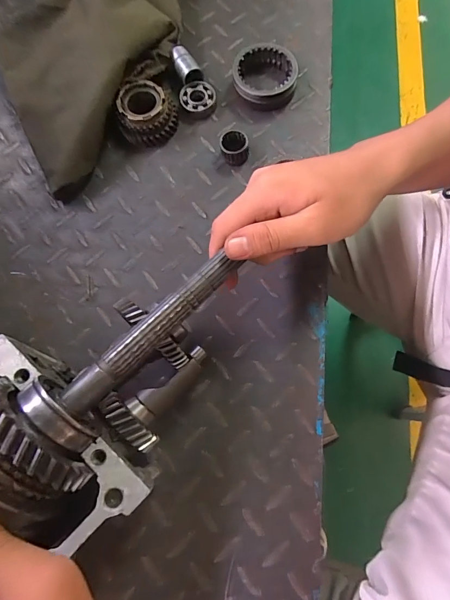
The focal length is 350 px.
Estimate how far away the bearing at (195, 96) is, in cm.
39.3
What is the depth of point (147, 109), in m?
0.361
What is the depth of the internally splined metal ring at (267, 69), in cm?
39.2
